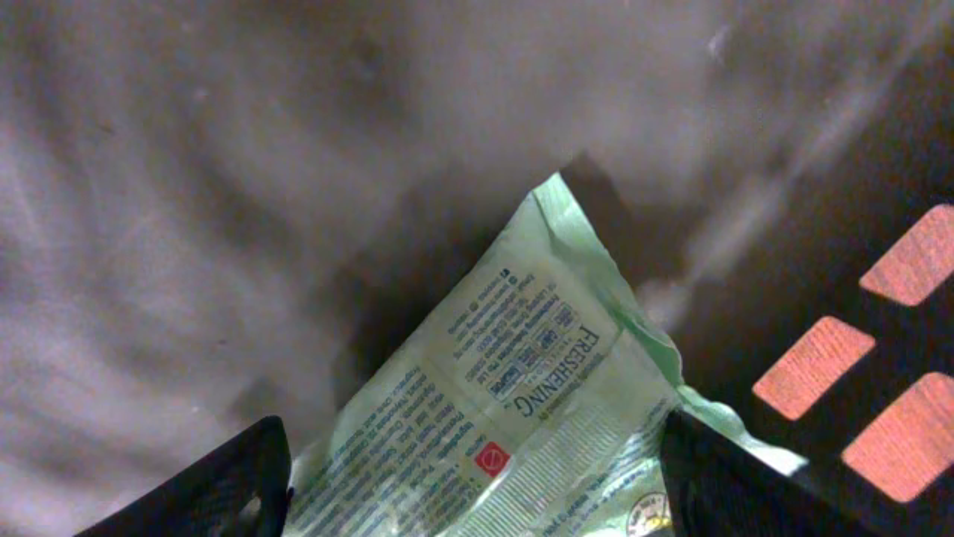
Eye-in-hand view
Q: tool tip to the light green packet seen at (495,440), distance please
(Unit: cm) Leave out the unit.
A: 0.8
